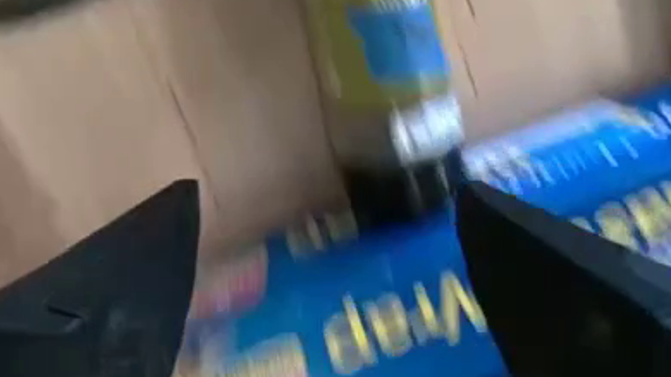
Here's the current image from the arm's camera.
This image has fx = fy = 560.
Where does the blue wrap box at column 424, row 283 sit laterally compared with the fingertips? (Unit: cm) Tell me briefly. About 4 cm right.
What is the remaining forward travel for the fingers to reach the dark-lidded spice jar at column 387, row 54? (Unit: cm) Tell me briefly. 8 cm more.
Is my end effector aligned on the dark-lidded spice jar at column 387, row 54 inside 5 cm? Answer yes or no. yes
If the hand keeps moving straight where it points, how far until the fingertips are level with the blue wrap box at column 424, row 283? (Unit: cm) Tell me briefly. Roughly 5 cm.
